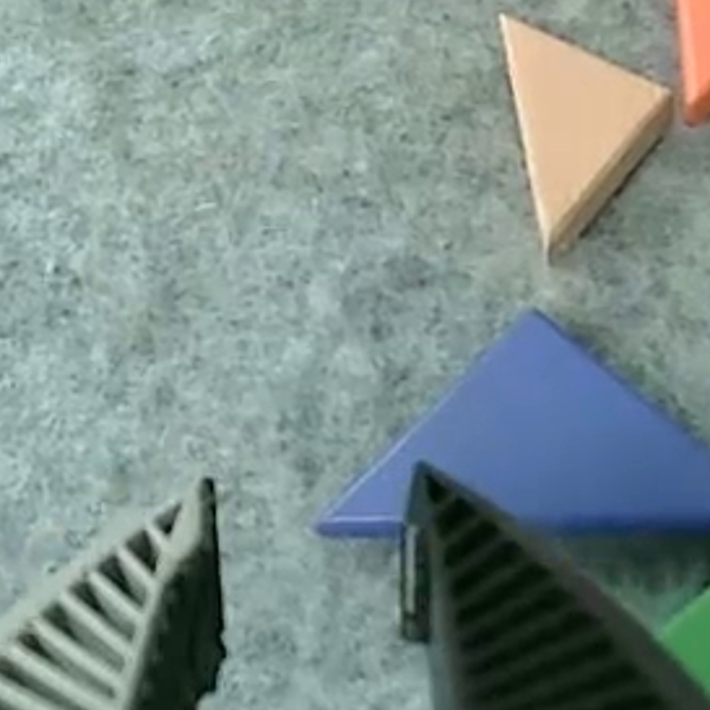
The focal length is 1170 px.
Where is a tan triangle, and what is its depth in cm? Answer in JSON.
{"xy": [594, 118], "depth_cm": 18.2}
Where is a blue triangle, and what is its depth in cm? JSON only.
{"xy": [542, 430], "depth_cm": 16.6}
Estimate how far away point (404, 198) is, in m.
0.19
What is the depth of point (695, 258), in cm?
17.7
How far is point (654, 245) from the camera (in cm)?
17.9
